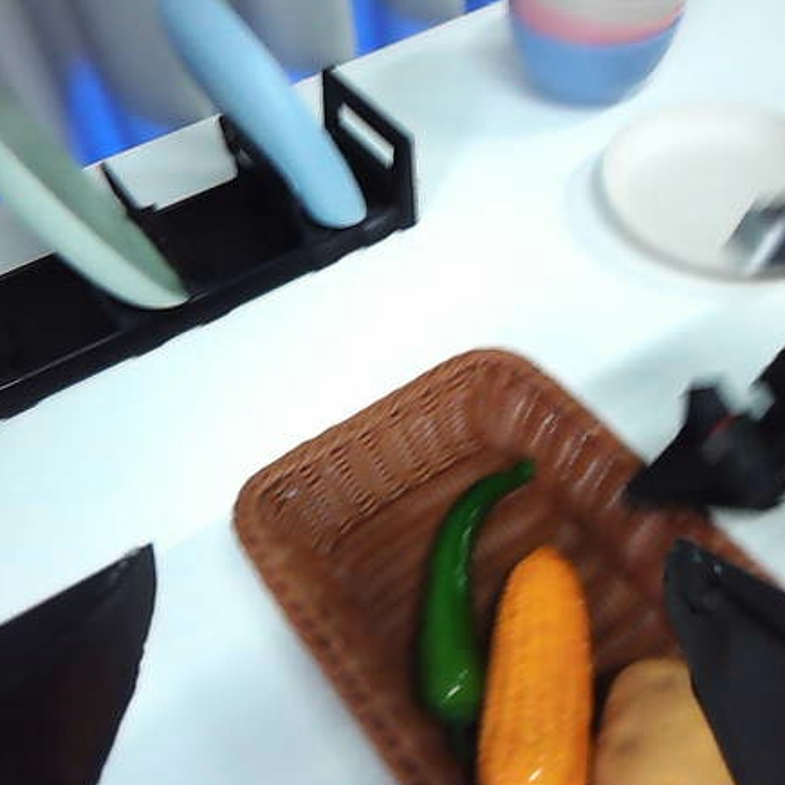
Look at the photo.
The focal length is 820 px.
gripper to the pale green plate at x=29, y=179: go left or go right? Left
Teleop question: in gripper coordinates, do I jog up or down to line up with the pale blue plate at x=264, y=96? Up
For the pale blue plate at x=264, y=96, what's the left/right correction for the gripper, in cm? 8.6 centimeters to the left
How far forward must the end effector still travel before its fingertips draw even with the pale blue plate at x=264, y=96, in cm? Approximately 39.4 centimeters
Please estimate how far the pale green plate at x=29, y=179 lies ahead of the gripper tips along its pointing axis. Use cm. Approximately 33.6 centimeters
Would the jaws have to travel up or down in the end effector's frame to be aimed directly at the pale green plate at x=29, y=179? Up
